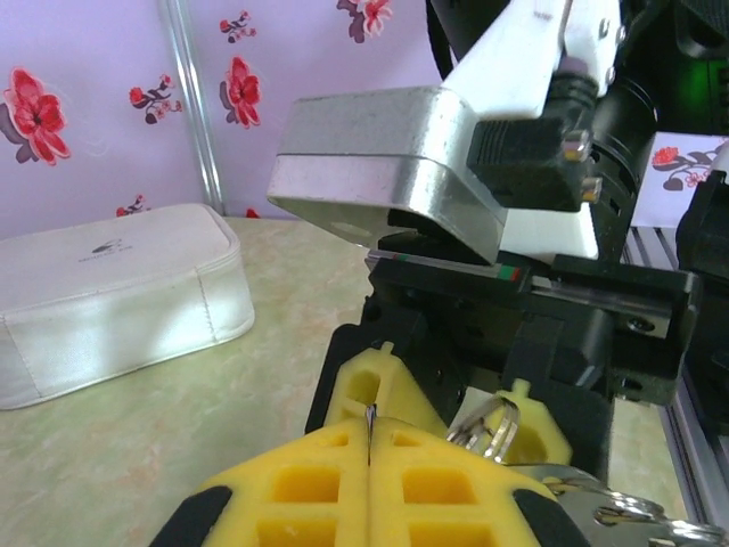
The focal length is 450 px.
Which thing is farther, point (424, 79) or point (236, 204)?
point (236, 204)

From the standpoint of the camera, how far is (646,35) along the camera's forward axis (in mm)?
162

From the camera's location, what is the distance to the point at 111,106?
2.255ft

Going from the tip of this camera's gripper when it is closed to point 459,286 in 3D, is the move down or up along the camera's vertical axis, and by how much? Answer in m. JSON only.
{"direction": "up", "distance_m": 0.026}

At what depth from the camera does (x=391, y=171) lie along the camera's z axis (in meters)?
0.084

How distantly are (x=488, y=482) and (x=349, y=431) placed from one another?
0.027 meters

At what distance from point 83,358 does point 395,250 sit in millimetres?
371

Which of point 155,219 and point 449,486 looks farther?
point 155,219

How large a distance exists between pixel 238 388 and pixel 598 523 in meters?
0.345

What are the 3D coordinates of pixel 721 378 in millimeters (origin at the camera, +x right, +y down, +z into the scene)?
(281, 83, 348)

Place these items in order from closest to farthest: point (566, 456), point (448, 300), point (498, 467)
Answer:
point (498, 467) < point (566, 456) < point (448, 300)

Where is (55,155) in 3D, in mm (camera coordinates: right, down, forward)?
(-430, -163, 616)

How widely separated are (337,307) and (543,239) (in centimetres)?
39.5

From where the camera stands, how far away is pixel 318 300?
0.531m

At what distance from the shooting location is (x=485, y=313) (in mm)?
128

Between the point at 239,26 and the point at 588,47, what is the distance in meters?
0.783

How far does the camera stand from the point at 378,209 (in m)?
0.091

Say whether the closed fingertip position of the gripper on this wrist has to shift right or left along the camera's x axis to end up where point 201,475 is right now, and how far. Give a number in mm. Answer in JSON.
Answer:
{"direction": "left", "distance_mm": 116}

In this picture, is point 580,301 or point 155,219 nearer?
point 580,301

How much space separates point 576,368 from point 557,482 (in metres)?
0.026

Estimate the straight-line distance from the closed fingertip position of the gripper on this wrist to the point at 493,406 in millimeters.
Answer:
35

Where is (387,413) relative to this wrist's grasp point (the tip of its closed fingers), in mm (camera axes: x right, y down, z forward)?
(5, 9, 30)

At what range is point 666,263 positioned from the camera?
0.543 metres

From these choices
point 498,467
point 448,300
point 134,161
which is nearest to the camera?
point 498,467

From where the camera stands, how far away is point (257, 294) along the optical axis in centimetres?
55.5

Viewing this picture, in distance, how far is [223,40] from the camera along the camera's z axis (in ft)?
2.520

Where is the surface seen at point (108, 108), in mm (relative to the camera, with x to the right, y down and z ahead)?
(-394, -253, 684)
